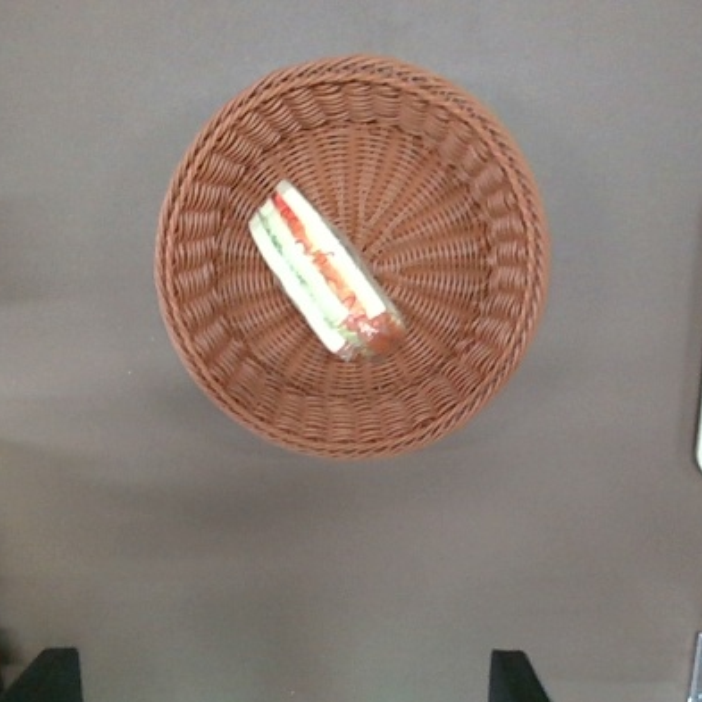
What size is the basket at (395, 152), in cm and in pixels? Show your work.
Real size ≈ 29.1 cm
Edges: (263, 436), (442, 78)
Size in the image = √((442 - 263)² + (436 - 78)²) = 400 px
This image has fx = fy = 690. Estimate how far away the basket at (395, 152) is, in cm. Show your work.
Distance from the camera = focal length · real size / size in the image = 690 · 29.1 / 400 = 50.2 cm
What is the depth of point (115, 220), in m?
0.562
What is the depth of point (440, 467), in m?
0.624
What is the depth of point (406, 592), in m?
0.665
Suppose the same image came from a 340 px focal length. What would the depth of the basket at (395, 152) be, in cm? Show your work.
Distance from the camera = focal length · real size / size in the image = 340 · 29.1 / 400 = 24.7 cm
